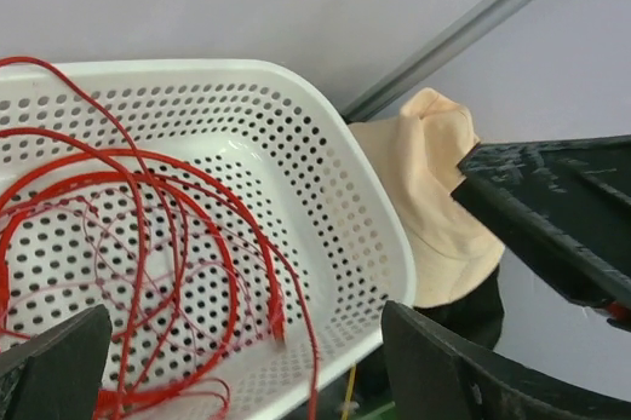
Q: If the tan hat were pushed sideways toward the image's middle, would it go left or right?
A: left
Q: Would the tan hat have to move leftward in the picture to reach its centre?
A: yes
